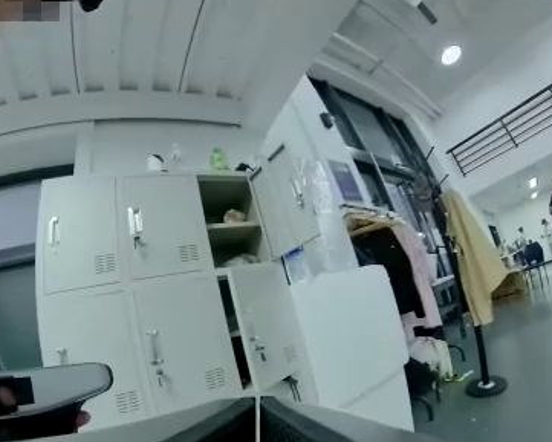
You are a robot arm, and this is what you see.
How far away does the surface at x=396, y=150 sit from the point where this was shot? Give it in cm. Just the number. 447.0
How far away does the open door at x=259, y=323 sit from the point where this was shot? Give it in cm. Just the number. 70.7
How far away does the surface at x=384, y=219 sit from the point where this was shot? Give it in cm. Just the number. 172.2
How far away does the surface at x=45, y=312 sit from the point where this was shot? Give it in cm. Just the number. 46.2
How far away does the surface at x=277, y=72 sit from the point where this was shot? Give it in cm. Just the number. 152.3
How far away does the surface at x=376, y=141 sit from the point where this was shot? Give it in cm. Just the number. 411.0
